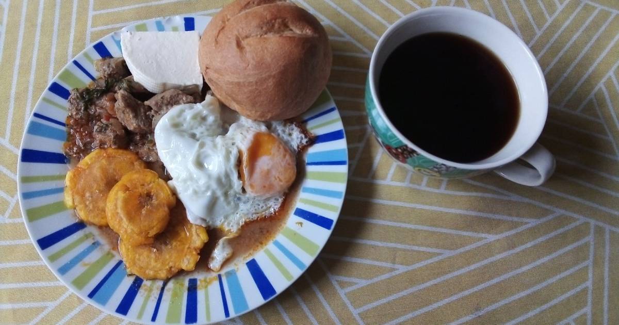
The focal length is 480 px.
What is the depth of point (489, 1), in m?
0.35
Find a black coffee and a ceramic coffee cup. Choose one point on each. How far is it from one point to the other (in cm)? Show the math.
Black coffee: pixel (450, 96), depth ≈ 27.4 cm
Ceramic coffee cup: pixel (521, 79), depth ≈ 27.1 cm
Difference across the image ≈ 4.0 cm
Depth difference = 27.4 - 27.1 = 0.3 cm
Total distance = √(difference across the image² + depth difference²) = √(4.0² + 0.3²) = 4.0 cm
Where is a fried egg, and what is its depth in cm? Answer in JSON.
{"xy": [226, 162], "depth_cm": 29.8}
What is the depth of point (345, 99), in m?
0.33
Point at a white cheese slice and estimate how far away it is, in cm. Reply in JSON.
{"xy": [162, 59], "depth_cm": 30.4}
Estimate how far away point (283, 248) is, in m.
0.29
